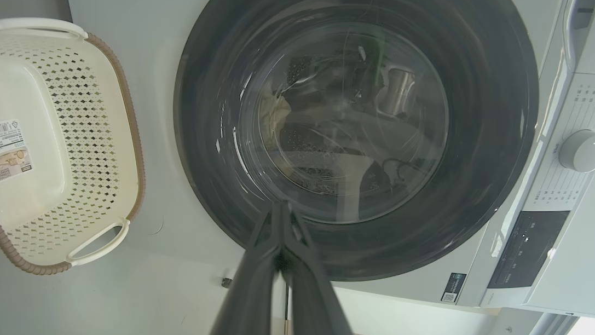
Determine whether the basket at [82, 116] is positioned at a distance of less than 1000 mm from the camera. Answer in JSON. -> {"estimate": true}
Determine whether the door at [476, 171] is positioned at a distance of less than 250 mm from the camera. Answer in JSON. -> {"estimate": false}
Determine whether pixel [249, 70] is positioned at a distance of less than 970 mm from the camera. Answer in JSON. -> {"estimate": true}
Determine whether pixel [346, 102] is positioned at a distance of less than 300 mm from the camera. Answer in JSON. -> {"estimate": false}
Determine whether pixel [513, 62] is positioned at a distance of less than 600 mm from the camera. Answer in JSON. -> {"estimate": true}
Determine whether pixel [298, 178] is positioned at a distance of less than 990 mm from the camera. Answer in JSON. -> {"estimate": true}
